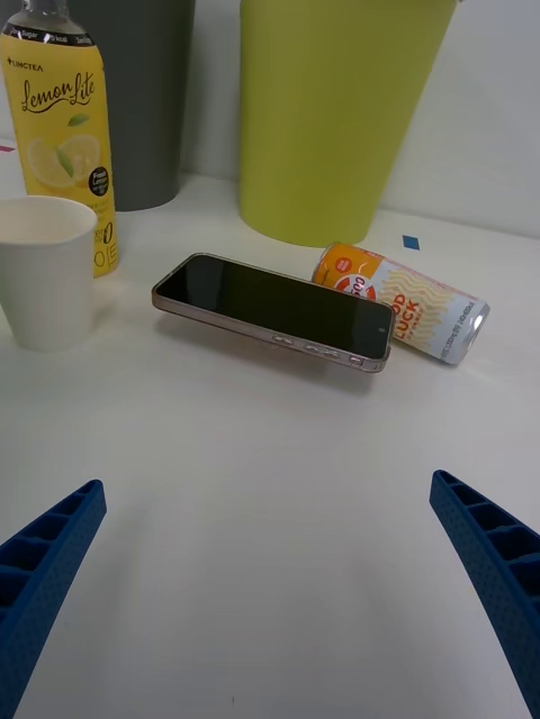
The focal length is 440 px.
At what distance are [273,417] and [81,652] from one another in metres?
0.152

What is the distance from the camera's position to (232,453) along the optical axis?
0.818 ft

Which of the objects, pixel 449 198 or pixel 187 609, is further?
pixel 449 198

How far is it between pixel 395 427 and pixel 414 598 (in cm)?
10.7

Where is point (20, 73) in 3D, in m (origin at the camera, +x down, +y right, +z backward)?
(-0.179, -0.154, -0.272)

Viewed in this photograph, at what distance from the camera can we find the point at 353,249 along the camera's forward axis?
1.182 ft

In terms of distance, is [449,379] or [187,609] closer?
[187,609]

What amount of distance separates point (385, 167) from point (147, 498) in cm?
40.1

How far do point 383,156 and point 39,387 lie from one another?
0.376m

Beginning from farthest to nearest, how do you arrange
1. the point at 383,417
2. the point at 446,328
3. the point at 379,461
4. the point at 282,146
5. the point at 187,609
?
the point at 282,146
the point at 446,328
the point at 383,417
the point at 379,461
the point at 187,609

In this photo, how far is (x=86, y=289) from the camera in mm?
285

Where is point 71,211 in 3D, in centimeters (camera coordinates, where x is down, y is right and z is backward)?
(-9.6, -12.7, -28.4)

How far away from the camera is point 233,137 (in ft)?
1.911

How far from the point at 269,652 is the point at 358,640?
0.038m

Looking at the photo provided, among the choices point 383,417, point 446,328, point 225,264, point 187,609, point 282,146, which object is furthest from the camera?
point 282,146

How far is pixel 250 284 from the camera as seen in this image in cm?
32.2

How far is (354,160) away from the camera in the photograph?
1.389 feet

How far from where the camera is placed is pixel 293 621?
0.185 m

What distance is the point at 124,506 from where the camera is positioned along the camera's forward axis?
0.706 feet

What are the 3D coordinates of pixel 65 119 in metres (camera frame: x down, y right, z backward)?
(-0.161, -0.135, -0.291)

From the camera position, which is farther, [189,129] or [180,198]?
[189,129]

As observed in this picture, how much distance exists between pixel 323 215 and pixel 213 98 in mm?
243

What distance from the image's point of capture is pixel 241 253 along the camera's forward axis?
0.447 m
